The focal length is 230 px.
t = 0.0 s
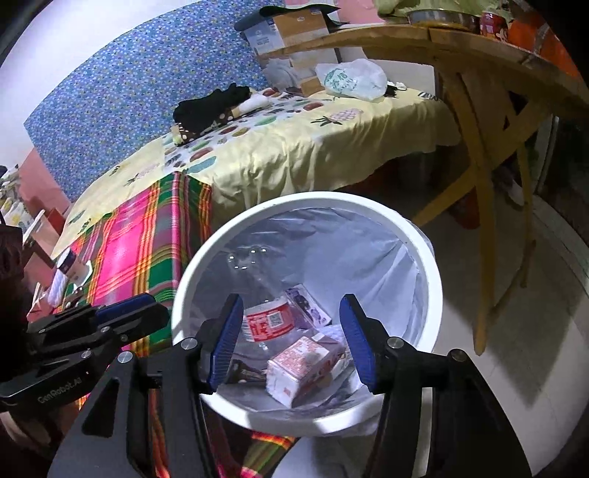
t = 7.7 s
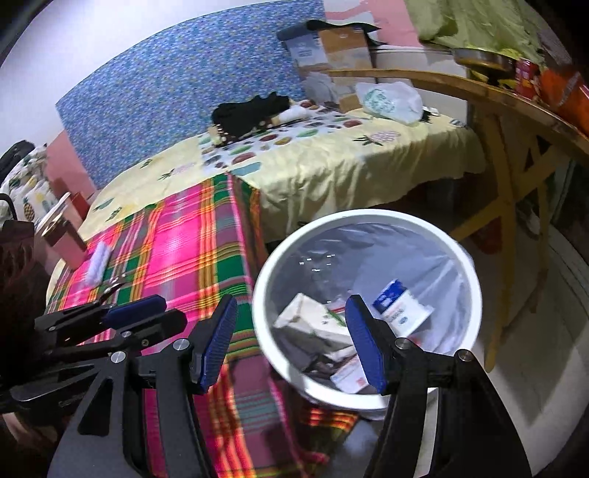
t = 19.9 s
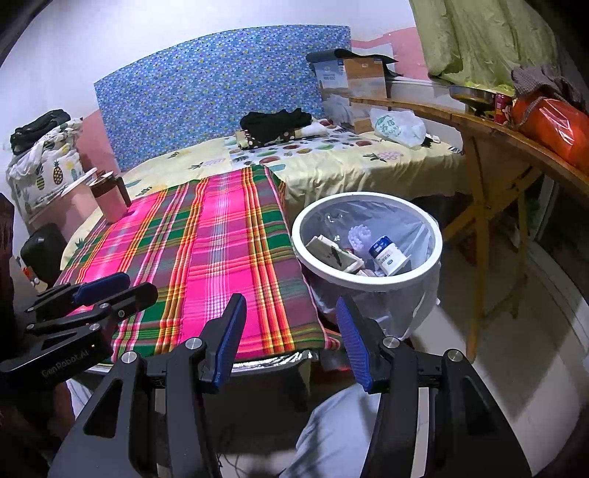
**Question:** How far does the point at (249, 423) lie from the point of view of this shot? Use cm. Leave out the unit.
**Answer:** 51.2

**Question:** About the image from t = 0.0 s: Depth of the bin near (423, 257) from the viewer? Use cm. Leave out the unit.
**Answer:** 16.3

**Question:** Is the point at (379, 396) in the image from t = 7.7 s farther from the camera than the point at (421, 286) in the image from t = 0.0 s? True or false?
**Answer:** False

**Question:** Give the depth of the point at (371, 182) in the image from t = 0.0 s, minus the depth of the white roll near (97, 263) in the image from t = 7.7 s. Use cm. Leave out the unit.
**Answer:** 57.7

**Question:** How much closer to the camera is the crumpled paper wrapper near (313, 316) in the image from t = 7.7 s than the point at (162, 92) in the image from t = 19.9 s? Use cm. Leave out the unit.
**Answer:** 87.6

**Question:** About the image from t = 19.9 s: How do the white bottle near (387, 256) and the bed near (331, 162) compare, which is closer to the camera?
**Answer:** white bottle

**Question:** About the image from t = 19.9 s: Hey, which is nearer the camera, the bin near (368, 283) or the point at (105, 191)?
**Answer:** bin near (368, 283)

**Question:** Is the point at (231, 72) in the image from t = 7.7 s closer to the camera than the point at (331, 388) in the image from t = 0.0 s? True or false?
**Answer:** False

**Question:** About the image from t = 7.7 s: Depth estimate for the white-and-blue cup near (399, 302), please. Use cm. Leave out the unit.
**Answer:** 22.8

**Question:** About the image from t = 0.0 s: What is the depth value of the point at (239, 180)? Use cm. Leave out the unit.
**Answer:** 56.1

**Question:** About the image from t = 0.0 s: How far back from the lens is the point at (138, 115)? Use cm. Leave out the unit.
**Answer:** 99.3

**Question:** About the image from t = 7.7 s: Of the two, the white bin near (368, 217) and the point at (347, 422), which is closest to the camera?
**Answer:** point at (347, 422)

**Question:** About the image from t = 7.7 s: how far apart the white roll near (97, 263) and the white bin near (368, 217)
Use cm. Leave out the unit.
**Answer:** 49.7

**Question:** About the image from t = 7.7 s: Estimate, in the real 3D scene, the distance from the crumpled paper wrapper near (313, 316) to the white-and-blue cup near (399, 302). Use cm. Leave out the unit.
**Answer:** 10.0

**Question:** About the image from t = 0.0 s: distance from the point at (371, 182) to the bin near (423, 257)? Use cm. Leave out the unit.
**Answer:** 83.3

